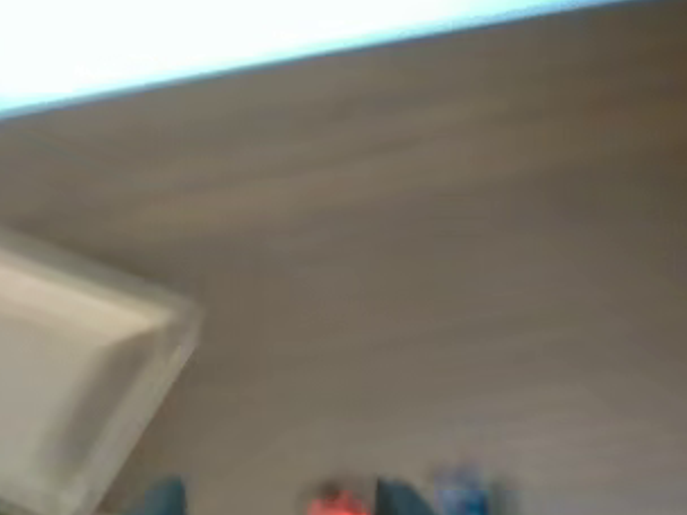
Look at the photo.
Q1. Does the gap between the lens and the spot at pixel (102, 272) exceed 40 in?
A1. No.

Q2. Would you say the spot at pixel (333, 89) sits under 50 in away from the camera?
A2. Yes.

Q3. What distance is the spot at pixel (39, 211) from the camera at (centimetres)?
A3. The camera is 56.7 cm from the spot at pixel (39, 211).

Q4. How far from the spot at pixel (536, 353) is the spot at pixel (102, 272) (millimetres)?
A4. 328 mm or so.

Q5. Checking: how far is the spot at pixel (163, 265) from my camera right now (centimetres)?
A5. 55.4 cm.

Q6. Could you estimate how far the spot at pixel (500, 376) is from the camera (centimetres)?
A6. It's roughly 53.4 cm from the lens.

